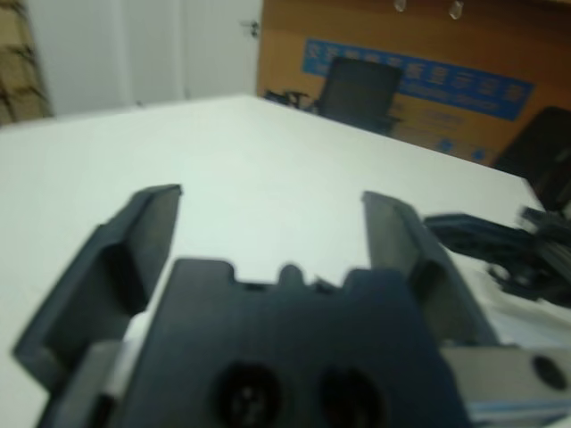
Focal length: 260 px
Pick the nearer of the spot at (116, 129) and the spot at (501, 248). The spot at (501, 248)
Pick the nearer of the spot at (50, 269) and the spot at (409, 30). The spot at (50, 269)
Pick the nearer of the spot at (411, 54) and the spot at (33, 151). The spot at (33, 151)
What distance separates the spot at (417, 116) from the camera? 60.6 in
